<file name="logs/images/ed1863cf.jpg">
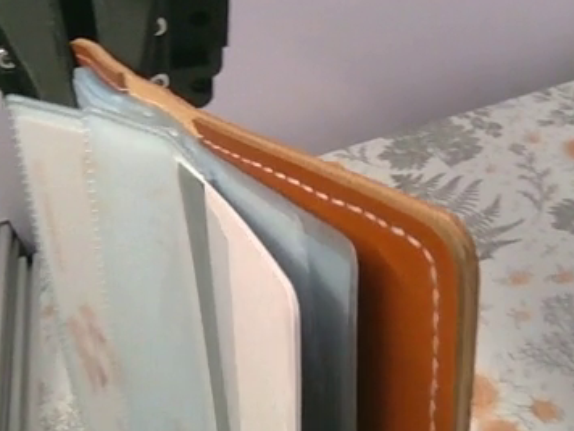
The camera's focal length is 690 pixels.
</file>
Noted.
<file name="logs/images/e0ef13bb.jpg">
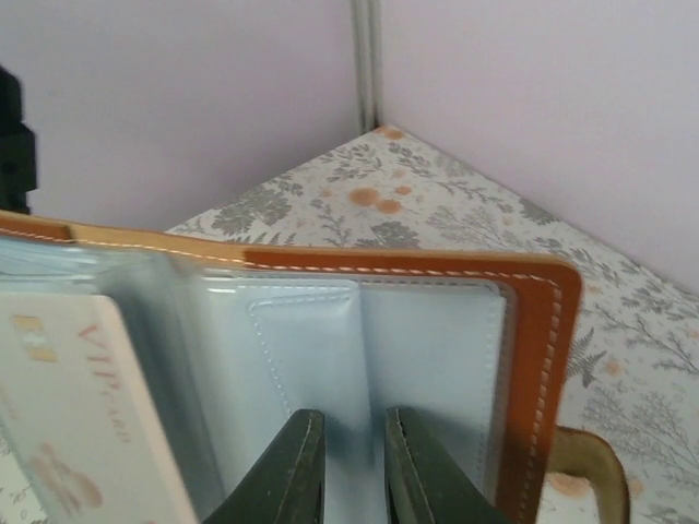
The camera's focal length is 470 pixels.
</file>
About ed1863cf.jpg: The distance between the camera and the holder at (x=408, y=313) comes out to 7.8 cm.
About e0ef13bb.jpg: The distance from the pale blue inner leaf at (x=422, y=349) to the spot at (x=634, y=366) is 43.7 cm.
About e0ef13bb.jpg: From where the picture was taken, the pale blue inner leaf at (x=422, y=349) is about 8.3 cm away.
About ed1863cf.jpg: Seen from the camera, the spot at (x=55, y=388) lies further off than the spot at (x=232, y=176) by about 46.8 cm.
